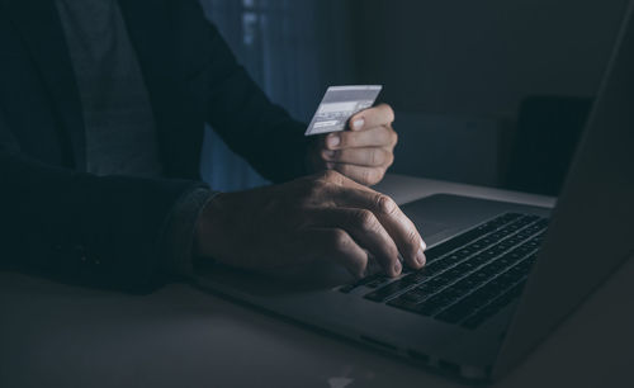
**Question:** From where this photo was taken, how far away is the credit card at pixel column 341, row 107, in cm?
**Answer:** About 78.4 centimeters.

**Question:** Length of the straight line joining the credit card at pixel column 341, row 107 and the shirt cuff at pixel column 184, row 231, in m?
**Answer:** About 0.279 meters.

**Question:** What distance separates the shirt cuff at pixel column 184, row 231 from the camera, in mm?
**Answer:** About 573 millimeters.

